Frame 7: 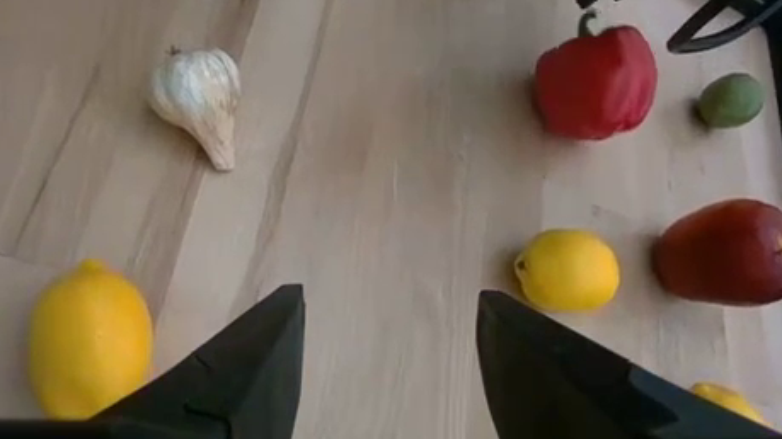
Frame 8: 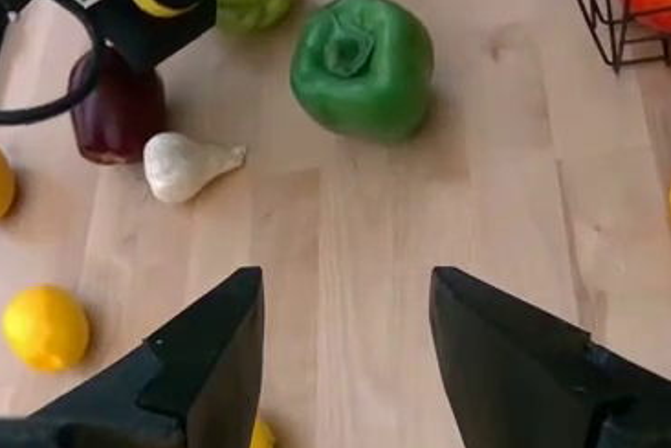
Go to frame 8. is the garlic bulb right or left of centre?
left
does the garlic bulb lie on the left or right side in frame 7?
left
